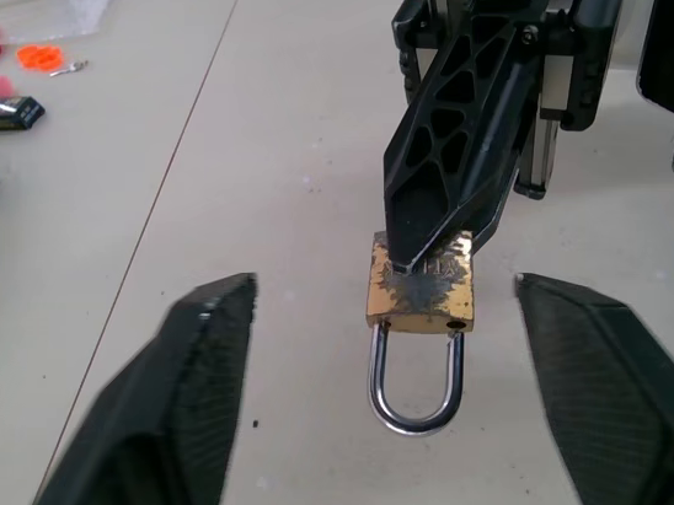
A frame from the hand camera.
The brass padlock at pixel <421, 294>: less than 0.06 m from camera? Nope
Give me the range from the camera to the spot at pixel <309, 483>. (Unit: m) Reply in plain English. The depth of the spot at pixel <309, 483> is 0.191 m.
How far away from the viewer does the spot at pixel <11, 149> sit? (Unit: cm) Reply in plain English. The spot at pixel <11, 149> sits 37.1 cm from the camera.
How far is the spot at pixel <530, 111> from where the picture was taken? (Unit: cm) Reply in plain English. Seen from the camera, the spot at pixel <530, 111> lies at a depth of 13.3 cm.
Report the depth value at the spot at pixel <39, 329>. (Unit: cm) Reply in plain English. The distance between the lens and the spot at pixel <39, 329> is 26.0 cm.
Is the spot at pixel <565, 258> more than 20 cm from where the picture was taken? Yep
